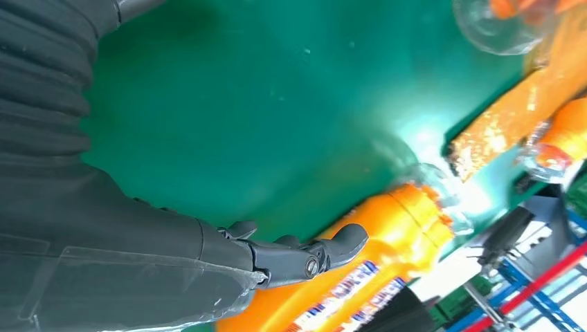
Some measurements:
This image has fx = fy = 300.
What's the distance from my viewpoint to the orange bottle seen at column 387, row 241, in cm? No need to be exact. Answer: 30 centimetres.
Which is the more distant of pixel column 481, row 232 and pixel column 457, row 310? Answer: Pixel column 457, row 310.
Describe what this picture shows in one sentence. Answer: A dark robotic hand and forearm extend over a green surface beside orange bottles with clear tops, with a long orange-brown strip and red and blue bars off to the right.
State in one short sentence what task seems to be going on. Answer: A robot hand seems to be reaching for or handling orange bottles on a green surface.
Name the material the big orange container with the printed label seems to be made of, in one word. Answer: Plastic
